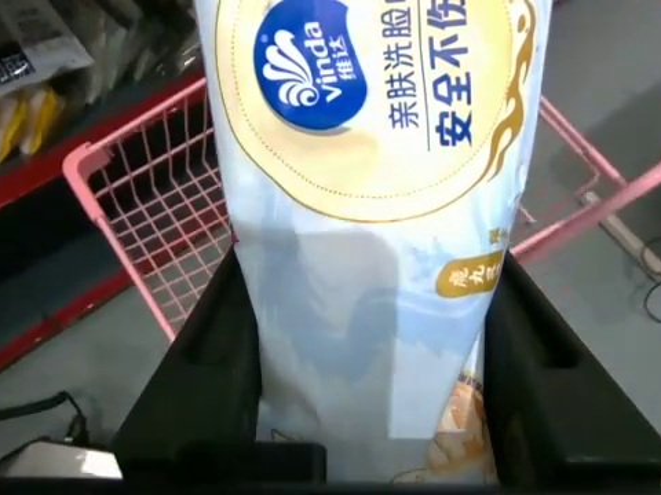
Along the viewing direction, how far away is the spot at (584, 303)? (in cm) 125.3 cm
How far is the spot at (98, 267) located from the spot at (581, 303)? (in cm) 125.8 cm
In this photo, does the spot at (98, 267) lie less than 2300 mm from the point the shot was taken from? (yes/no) Yes
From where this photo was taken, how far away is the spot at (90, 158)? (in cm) 45.7 cm
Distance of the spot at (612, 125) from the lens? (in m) 1.575 m
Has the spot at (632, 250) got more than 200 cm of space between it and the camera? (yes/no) No
